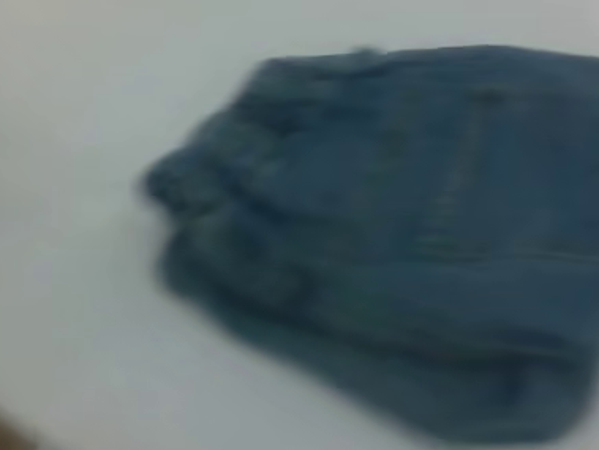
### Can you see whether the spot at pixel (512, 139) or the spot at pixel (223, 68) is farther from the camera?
The spot at pixel (223, 68).

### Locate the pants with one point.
(444, 232)

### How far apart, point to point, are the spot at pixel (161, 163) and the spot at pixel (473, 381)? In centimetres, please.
21.1 cm.

